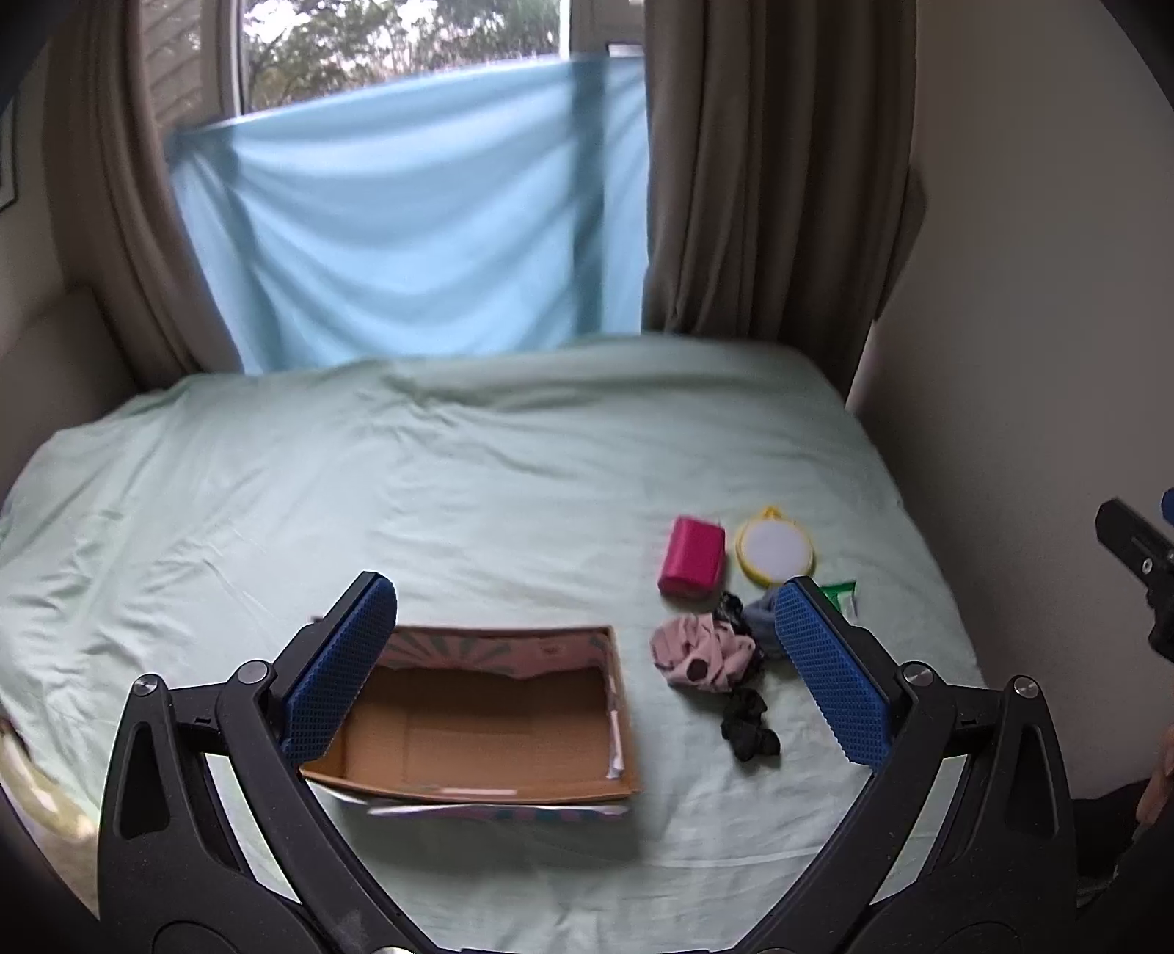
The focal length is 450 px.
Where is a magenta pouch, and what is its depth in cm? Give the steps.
Location: (692, 555)
Edges: (665, 552), (723, 568)
Span in the image = √((723 − 665)² + (568 − 552)²) = 60 px
Physical span ≈ 7.6 cm
Distance from the camera = focal length × physical span ÷ span in the image = 450 × 7.6 ÷ 60 = 57.0 cm
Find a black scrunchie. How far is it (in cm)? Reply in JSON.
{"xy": [749, 727], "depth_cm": 38.7}
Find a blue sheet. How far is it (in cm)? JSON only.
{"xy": [412, 221], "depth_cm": 86.3}
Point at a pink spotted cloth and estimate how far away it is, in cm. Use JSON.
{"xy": [701, 654], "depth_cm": 43.8}
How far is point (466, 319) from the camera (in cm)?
103.4
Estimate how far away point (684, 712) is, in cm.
42.6
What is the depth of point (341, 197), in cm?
79.4
